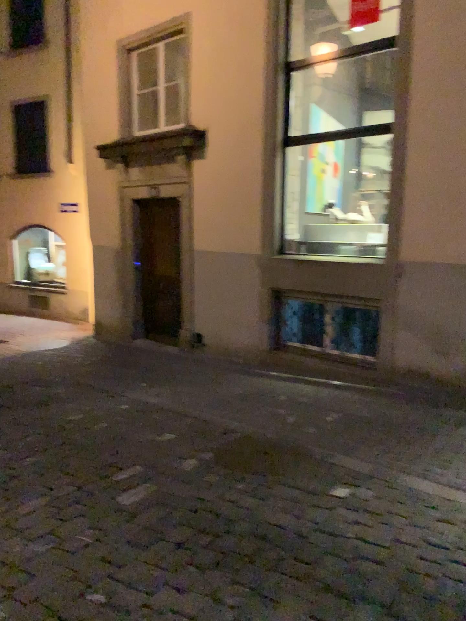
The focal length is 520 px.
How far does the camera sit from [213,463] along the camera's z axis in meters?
3.57

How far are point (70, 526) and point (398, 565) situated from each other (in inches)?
64.9

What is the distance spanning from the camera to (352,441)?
391 cm

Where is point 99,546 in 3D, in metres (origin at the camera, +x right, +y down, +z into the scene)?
(-0.65, 1.19, 2.53)

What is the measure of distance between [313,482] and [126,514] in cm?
116

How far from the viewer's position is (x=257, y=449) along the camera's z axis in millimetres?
3832

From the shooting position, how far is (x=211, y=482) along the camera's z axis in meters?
3.26

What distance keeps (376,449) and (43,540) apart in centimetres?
232

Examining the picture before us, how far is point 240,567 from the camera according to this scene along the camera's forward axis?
91.3 inches

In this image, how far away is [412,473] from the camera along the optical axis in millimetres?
3350

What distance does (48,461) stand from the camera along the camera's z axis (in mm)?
3645

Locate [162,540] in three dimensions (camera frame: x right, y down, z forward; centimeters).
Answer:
(-35, 118, 257)

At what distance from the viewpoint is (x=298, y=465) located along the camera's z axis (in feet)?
11.5

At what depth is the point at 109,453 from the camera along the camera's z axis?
3758mm

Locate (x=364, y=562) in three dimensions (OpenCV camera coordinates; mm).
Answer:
(600, 1179, 2342)
